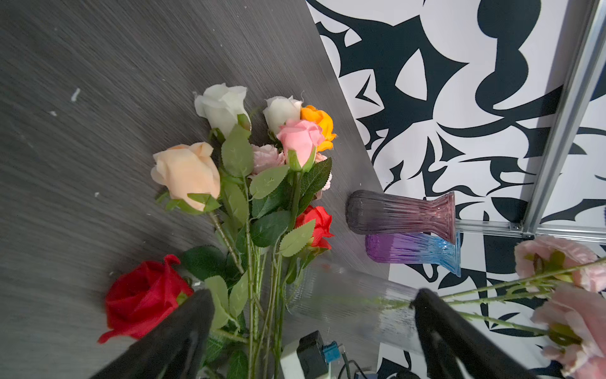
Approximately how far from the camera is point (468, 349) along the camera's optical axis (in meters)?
0.064

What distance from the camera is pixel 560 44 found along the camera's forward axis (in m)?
0.356

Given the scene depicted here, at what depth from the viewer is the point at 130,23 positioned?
0.178 meters

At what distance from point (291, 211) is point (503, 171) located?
0.662 meters

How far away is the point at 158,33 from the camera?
19.5 cm

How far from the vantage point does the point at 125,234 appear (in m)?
0.172

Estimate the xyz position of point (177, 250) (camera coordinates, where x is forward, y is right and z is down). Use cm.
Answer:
(20.3, -12.8, 6.2)

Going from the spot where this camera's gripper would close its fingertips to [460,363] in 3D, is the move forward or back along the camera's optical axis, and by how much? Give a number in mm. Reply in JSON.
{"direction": "back", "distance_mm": 26}

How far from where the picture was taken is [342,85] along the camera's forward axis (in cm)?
53.8

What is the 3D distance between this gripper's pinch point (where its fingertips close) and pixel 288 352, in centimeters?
19.1

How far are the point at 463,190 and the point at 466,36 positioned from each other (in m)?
0.468

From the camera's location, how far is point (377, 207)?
1.544 ft

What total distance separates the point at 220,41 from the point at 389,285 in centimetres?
35.7

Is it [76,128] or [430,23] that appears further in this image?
[430,23]

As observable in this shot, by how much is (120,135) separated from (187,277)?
0.131m

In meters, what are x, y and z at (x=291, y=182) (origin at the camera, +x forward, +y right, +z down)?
(0.253, -0.023, 0.001)

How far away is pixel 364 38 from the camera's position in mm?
444

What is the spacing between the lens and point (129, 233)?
0.571 ft

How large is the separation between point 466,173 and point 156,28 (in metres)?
0.767

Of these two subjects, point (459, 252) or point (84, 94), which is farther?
point (459, 252)

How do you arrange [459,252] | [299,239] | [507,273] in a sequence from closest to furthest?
[299,239], [459,252], [507,273]

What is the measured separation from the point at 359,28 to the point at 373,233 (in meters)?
0.409

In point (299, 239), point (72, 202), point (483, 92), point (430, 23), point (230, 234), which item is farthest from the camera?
point (483, 92)

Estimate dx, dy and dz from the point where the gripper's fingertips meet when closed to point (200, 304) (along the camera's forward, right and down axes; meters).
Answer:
(-0.007, -0.045, -0.003)

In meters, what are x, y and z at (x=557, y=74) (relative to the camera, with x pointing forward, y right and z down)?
(0.390, 0.456, -0.184)

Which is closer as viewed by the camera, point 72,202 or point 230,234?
point 72,202

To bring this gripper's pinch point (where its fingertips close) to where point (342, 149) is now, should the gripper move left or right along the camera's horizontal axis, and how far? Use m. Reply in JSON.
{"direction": "right", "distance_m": 0.077}
